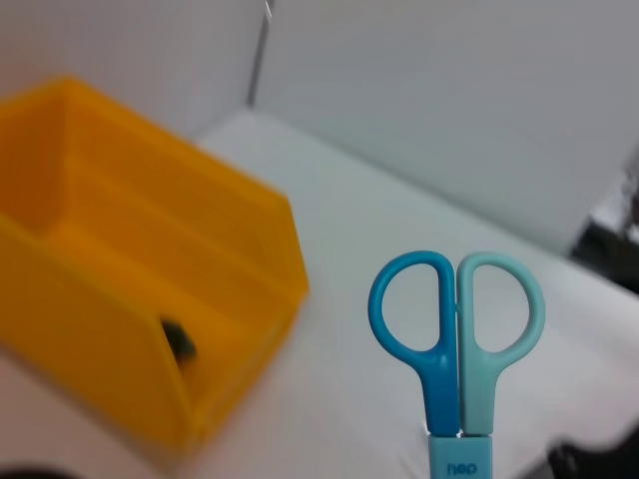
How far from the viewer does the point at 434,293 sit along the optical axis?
56.2 centimetres

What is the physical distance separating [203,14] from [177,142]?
201 millimetres

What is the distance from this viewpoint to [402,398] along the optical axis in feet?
1.504

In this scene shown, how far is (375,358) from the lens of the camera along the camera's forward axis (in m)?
0.483

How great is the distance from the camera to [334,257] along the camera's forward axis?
564 millimetres

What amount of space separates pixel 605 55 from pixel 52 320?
519 mm

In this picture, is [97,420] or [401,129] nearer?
[97,420]

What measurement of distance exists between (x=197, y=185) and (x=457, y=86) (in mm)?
337

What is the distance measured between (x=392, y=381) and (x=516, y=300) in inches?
7.33

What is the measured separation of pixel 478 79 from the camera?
2.042ft

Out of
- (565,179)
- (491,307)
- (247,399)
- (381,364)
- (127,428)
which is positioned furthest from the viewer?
(565,179)

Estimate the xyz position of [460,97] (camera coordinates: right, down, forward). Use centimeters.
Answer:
(15.5, -15.1, 63.8)

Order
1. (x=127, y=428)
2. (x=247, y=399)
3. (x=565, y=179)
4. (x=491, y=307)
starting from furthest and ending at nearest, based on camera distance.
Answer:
(x=565, y=179), (x=491, y=307), (x=247, y=399), (x=127, y=428)

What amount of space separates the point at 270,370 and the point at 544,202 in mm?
380

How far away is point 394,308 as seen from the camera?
1.745 ft

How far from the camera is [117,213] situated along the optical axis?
466mm

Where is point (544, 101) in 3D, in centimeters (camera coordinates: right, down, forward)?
(23.0, -14.0, 60.8)

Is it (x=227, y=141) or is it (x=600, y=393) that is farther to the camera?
(x=227, y=141)

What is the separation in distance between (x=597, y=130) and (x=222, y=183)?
0.397 m

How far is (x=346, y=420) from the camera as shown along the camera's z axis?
430mm

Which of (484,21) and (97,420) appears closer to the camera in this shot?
(97,420)

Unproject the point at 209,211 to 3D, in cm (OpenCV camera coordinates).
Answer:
(-7.2, -2.2, 42.7)

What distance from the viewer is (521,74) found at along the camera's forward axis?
0.604 metres
